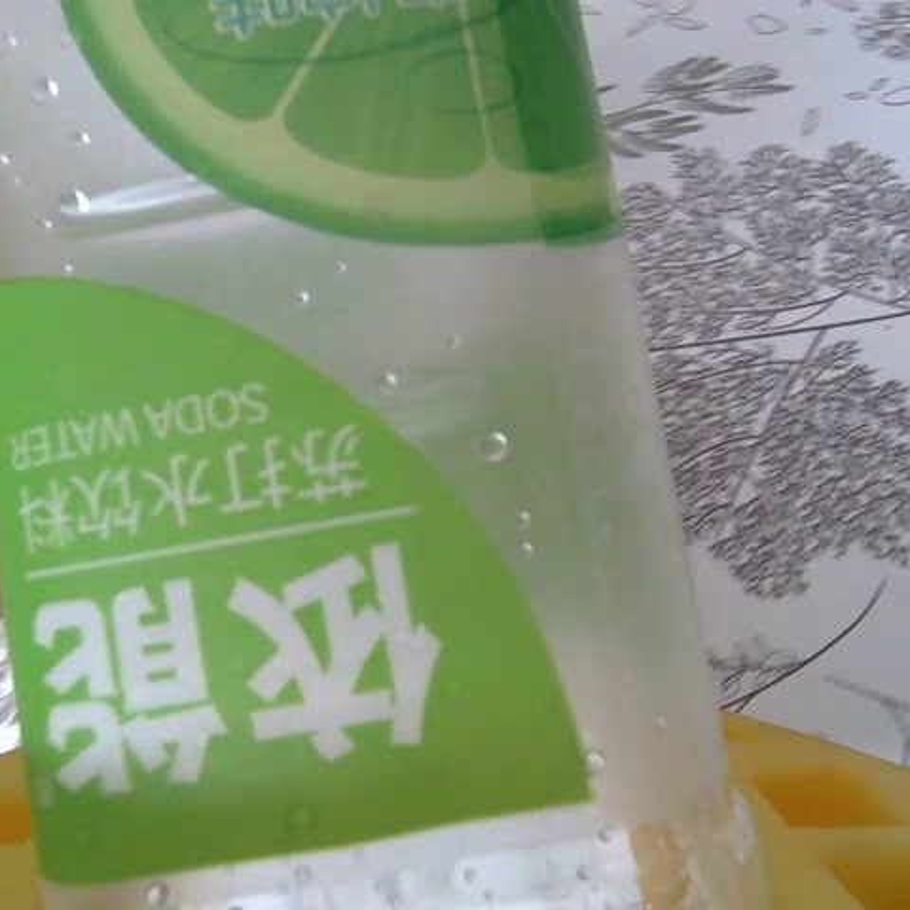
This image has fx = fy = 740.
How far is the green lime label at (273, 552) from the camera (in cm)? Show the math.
Real span ≈ 3.9 cm
Endpoints: (240, 329), (319, 848)
Span in the image = √((319 − 240)² + (848 − 329)²) = 525 px
Distance = focal length × real span ÷ span in the image = 740 × 3.9 ÷ 525 = 5.5 cm
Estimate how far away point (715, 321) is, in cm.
16.7
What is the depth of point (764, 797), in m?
0.065
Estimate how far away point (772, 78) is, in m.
0.181
